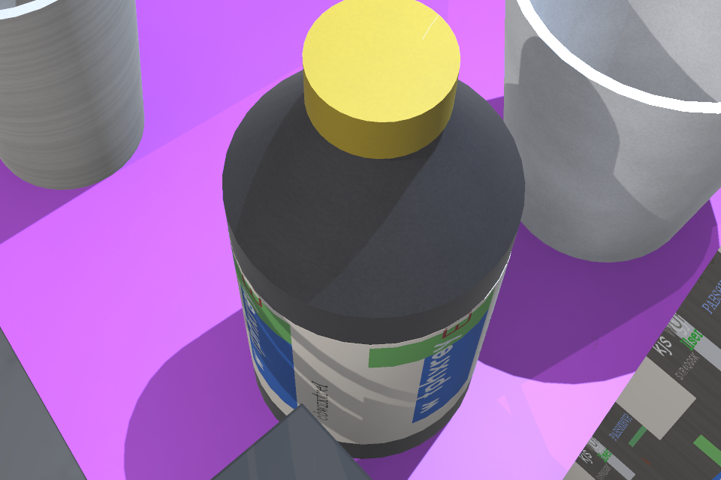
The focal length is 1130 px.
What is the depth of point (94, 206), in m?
0.371
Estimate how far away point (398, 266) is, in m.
0.234
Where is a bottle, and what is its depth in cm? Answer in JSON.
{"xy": [372, 226], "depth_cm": 23.0}
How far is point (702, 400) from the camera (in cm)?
23.2
